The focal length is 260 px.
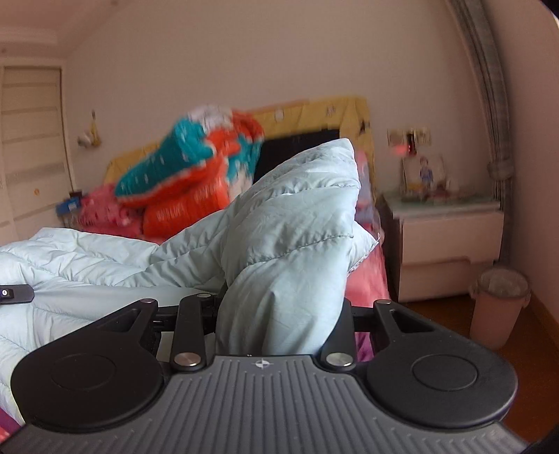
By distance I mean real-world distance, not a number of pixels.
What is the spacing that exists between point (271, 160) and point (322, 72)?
2.061 ft

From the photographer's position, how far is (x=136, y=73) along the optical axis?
4.992 feet

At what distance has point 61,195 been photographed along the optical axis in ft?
6.63

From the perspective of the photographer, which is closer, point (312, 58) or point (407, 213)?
point (407, 213)

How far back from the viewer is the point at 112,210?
1.17 meters

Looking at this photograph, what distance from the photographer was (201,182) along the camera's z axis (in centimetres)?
92.4

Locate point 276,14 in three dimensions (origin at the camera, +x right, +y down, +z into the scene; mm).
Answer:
(37, -1225, 1122)

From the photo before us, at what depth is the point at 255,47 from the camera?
1232 millimetres

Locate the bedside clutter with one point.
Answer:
(422, 174)

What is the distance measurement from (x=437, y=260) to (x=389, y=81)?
0.91 meters

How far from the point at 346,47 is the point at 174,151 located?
1037mm

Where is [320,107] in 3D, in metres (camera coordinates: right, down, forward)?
(0.254, -0.602, 1.191)

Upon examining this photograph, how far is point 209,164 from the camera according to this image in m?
0.93

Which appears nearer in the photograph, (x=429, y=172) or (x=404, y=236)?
(x=404, y=236)

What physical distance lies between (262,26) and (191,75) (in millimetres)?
549

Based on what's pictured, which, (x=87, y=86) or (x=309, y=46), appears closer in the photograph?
(x=309, y=46)

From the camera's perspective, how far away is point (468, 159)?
1.05 m

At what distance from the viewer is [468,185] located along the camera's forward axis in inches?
42.81
